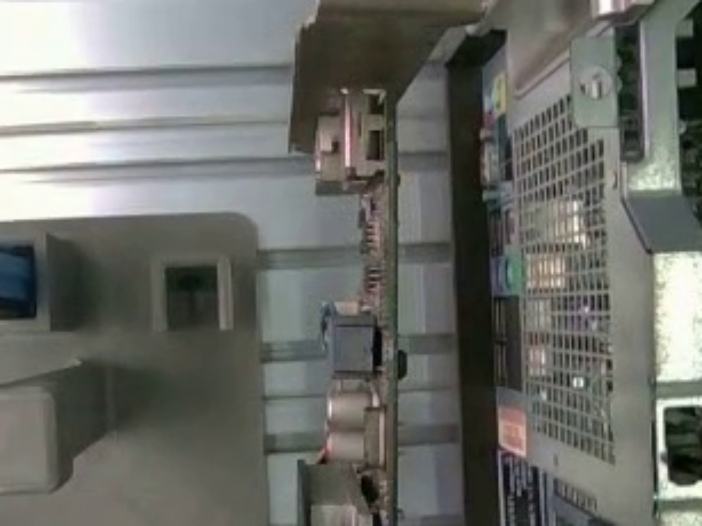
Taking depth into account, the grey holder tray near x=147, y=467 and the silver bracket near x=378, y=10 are 29.2 cm apart.
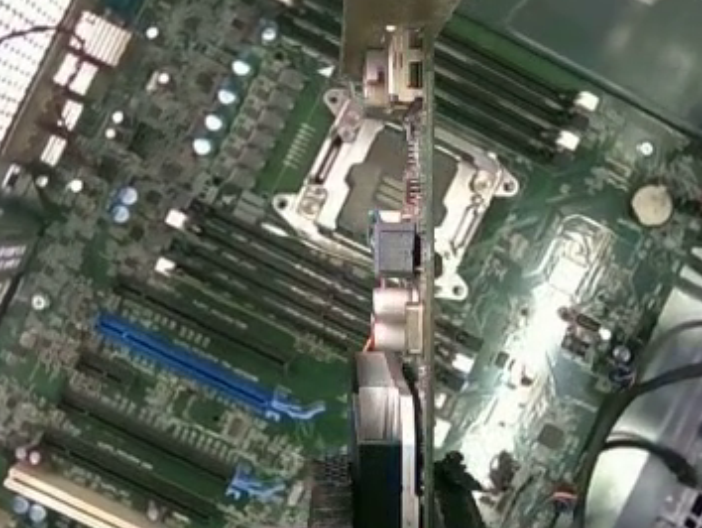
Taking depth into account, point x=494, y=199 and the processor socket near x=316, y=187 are 8.6 cm apart.
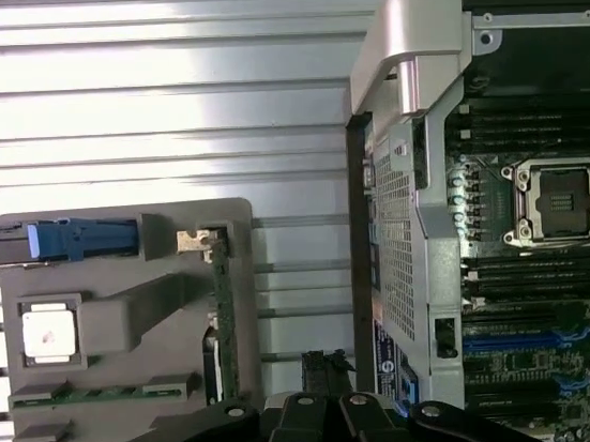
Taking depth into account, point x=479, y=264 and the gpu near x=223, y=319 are 21.4 cm apart.
